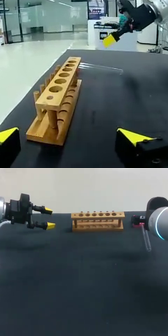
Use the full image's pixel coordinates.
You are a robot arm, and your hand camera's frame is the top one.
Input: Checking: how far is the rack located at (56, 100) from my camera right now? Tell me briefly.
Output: 21 centimetres from the camera.
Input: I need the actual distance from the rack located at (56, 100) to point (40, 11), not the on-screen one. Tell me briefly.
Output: Looks like 623 centimetres.
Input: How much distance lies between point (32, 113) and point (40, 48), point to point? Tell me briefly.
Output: That's roughly 458 centimetres.
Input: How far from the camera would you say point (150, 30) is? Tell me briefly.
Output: Depth: 454 centimetres.
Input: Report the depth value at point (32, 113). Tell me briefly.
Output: Around 32 centimetres.
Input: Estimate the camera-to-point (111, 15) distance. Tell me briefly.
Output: About 513 centimetres.
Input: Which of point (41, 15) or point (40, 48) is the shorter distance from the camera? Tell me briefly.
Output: Point (40, 48) is in front.
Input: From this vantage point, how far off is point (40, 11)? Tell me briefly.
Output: The depth is 529 centimetres.
